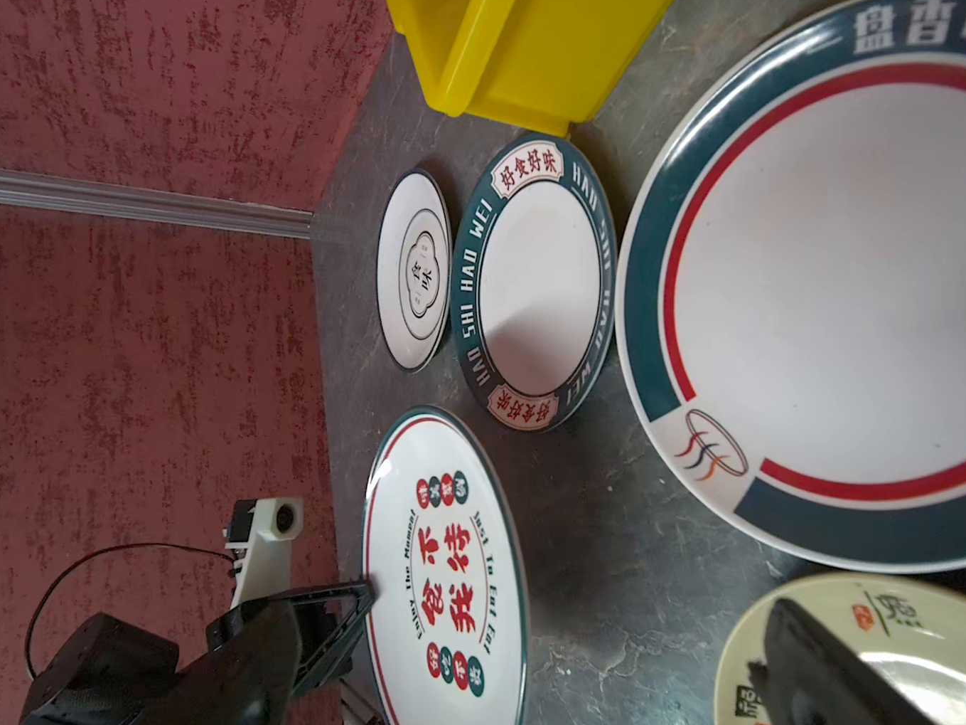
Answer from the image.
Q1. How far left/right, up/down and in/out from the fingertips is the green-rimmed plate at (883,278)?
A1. Relative to the gripper's fingertips, the green-rimmed plate is positioned 12.5 centimetres to the right, 3.7 centimetres up and 9.4 centimetres forward.

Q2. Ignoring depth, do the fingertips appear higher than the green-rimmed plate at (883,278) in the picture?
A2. No.

